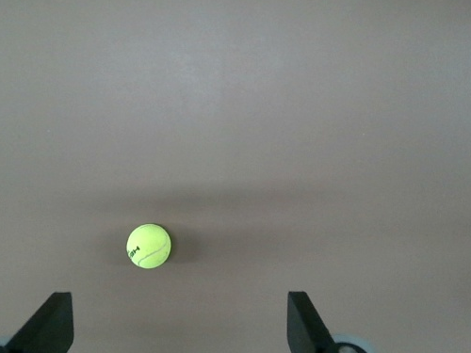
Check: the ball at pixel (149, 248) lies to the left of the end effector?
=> yes
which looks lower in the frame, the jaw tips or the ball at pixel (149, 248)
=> In the frame, the jaw tips appear lower than the ball at pixel (149, 248).
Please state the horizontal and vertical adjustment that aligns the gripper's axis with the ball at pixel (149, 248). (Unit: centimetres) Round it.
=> Move 7 centimetres left and 10 centimetres down.
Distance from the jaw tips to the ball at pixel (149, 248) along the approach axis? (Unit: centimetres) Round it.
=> Around 36 centimetres to go.
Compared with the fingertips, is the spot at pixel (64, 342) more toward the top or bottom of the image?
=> The spot at pixel (64, 342) is nearer the bottom of the image than the fingertips.
